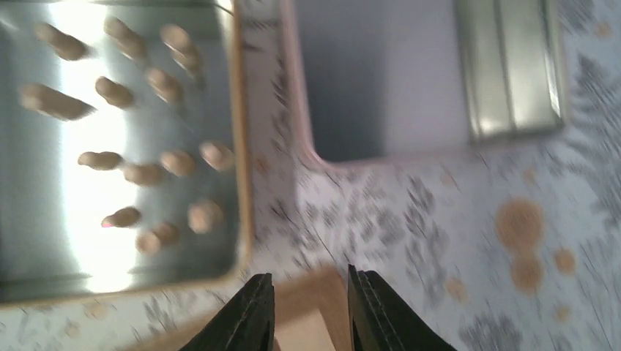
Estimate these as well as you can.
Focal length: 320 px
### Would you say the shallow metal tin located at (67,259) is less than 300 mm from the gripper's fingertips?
Yep.

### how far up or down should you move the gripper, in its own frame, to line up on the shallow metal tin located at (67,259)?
65 mm down.

